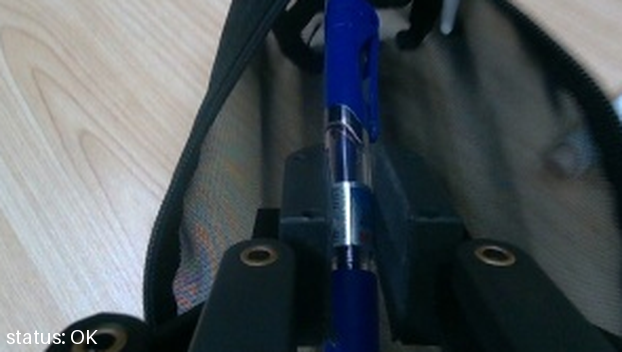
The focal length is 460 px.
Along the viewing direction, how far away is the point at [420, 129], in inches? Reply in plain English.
About 7.0 in from the camera.
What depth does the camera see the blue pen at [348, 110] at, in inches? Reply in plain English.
Roughly 4.6 in from the viewpoint.
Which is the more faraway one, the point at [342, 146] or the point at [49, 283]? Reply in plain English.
Farther: the point at [49, 283]
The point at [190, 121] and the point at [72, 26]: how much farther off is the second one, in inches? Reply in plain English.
1.2 in.
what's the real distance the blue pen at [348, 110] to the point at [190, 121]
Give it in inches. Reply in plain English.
Close to 3.9 in.
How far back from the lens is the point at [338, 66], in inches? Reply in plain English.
Roughly 4.9 in.
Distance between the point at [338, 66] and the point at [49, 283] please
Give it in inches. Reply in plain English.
I get 5.6 in.
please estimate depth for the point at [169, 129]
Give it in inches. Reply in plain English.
I'd estimate 7.7 in.
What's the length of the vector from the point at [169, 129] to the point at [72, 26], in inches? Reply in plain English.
They're about 3.4 in apart.
